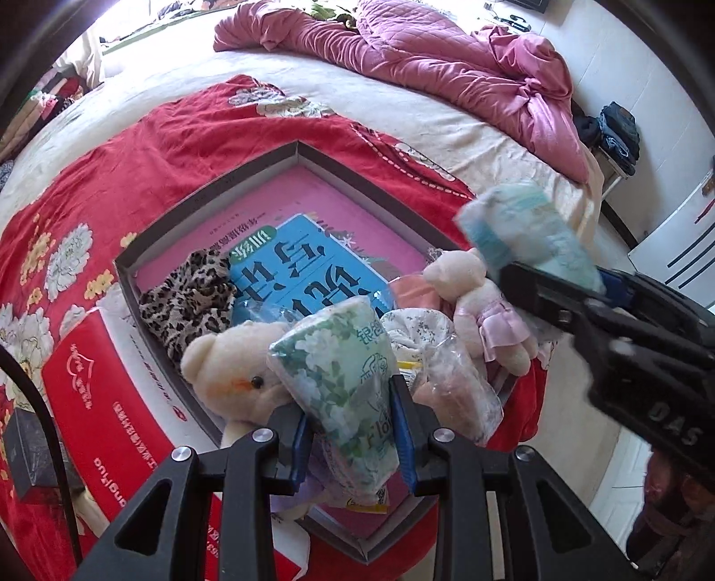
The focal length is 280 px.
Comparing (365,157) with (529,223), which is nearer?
(529,223)

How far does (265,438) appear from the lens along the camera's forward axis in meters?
0.074

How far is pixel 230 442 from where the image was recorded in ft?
0.331

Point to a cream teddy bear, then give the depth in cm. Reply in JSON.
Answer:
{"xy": [236, 371], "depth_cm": 10.3}

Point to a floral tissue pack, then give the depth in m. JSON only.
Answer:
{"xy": [344, 380], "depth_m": 0.094}

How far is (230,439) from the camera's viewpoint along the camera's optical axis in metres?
0.102

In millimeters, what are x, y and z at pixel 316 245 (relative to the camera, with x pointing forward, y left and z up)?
(232, 33, 58)

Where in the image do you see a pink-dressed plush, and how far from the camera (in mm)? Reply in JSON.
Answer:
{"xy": [486, 308], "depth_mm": 173}

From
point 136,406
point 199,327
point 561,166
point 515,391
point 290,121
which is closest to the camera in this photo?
point 136,406

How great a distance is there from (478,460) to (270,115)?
0.460 meters

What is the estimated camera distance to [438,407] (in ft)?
0.443

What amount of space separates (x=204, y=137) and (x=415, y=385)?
37.9 cm

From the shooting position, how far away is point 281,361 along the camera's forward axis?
0.284 feet

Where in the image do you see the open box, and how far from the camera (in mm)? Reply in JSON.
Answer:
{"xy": [250, 167], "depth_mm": 237}

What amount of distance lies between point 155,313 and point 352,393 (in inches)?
6.30

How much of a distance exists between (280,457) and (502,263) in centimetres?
11.5

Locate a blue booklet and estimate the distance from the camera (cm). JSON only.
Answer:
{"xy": [299, 267], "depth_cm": 22.1}

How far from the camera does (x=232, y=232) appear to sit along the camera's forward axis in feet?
0.742

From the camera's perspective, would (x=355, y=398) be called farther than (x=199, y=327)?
No

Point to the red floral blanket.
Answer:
(148, 133)

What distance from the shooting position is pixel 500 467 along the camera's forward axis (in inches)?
2.49

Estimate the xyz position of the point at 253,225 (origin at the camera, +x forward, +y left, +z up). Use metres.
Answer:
(0.232, 0.094, 0.080)

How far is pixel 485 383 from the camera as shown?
0.148 m
